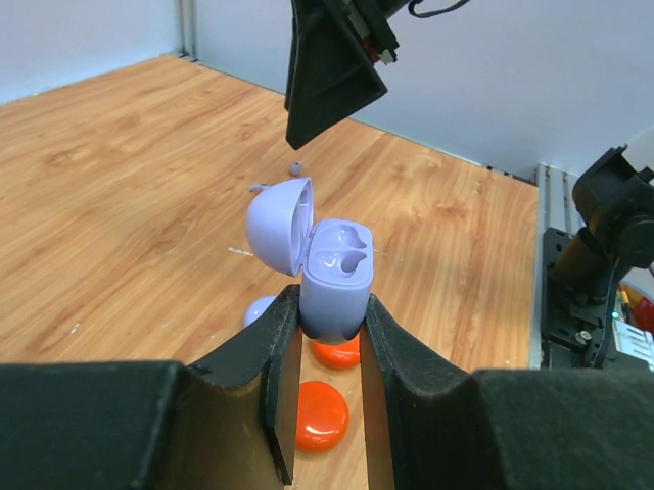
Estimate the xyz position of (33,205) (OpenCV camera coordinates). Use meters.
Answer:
(-0.304, -0.044, 0.400)

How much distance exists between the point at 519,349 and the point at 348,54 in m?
0.30

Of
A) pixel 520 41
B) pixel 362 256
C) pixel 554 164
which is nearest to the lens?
pixel 362 256

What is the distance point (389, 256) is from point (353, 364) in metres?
0.15

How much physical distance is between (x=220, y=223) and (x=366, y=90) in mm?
232

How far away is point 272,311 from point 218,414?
6.8 centimetres

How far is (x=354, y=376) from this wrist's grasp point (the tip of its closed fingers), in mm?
195

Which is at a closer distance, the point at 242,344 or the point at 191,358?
the point at 242,344

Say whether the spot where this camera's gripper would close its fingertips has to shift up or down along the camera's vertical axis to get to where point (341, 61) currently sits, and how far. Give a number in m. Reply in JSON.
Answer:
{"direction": "up", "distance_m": 0.138}

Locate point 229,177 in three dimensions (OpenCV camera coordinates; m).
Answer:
(-0.129, -0.089, 0.496)

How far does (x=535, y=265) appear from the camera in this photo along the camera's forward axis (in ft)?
1.56

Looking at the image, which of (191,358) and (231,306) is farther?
(231,306)

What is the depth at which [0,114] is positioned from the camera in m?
0.51

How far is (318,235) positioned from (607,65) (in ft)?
2.20

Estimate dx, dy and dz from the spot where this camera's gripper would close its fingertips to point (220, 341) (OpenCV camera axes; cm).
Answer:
(-9.2, 5.7, 17.6)

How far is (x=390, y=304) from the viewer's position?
15.29 inches

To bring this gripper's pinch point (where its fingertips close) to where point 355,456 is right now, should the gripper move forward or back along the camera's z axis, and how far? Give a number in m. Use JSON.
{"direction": "forward", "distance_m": 0.128}

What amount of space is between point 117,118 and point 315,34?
0.42 meters

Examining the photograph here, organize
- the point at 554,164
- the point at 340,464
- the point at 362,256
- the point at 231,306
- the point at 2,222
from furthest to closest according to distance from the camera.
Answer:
the point at 554,164 > the point at 2,222 > the point at 231,306 > the point at 340,464 > the point at 362,256

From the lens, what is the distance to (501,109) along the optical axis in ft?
2.20

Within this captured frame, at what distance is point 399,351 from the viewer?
8.8 centimetres

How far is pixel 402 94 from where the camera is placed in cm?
72.1

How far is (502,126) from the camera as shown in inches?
26.97

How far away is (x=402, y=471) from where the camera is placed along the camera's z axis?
0.07m

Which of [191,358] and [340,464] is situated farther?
[191,358]

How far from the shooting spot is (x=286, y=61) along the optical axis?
77.1 cm

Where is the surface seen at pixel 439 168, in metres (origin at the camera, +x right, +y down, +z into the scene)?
(0.164, -0.123, 0.614)
